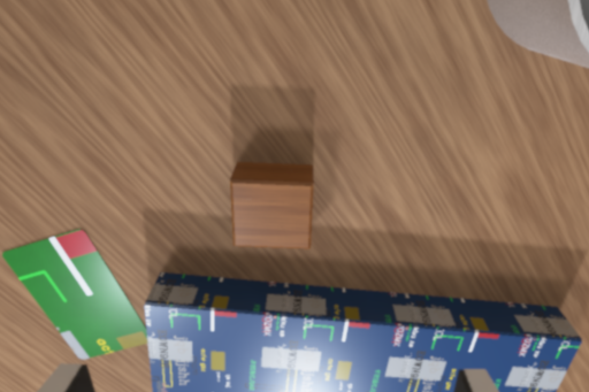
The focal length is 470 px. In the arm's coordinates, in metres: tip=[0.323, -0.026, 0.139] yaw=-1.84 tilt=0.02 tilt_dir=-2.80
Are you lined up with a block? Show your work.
Block: pixel (272, 205)
Going straight down, the gripper lands at: (289, 217)
Gap right in the picture ≈ -0.009 m
Gap up in the picture ≈ 0.007 m
Picture right, in the arm's axes = (cos(yaw), sin(yaw)) = (cos(-1.84), sin(-1.84)) = (-0.266, -0.964)
Picture up, in the arm's axes = (-sin(yaw), cos(yaw)) = (0.964, -0.266)
Move = gap right · picture right + gap up · picture up = -0.009 · (-0.266, -0.964) + 0.007 · (0.964, -0.266) = (0.009, 0.007) m
Goal = tip + move = (0.323, -0.026) + (0.009, 0.007) = (0.332, -0.019) m
Distance to move = √(0.009² + 0.007²) = 0.011 m
Lined up (within 0.02 m)? 0.011 < 0.02, so yes
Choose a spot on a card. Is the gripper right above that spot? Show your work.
Card: pixel (78, 293)
Going straight down, the gripper lands at: (289, 217)
Gap right in the picture ≈ -0.129 m
Gap up in the picture ≈ -0.065 m
Picture right, in the arm's axes = (cos(yaw), sin(yaw)) = (cos(-1.84), sin(-1.84)) = (-0.266, -0.964)
Picture up, in the arm's axes = (-sin(yaw), cos(yaw)) = (0.964, -0.266)
Move = gap right · picture right + gap up · picture up = -0.129 · (-0.266, -0.964) + (-0.065) · (0.964, -0.266) = (-0.028, 0.142) m
Goal = tip + move = (0.323, -0.026) + (-0.028, 0.142) = (0.295, 0.116) m
Distance to move = √((-0.028)² + 0.142²) = 0.145 m
Lined up (within 0.02 m)? 0.145 ≥ 0.02, so no
